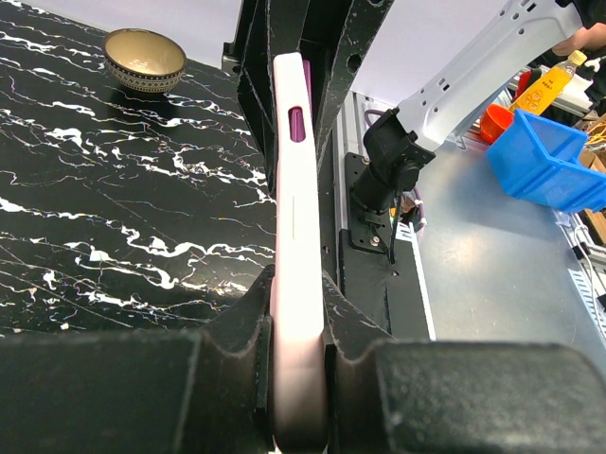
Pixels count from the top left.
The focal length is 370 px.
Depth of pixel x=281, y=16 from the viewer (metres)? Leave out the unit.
0.175
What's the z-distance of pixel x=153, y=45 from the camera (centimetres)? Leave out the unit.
55.7
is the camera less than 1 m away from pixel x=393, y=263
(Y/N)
Y
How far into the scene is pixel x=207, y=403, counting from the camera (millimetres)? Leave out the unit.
45
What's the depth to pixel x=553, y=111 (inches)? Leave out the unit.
49.1
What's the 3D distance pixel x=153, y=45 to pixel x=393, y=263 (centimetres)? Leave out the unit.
48.6
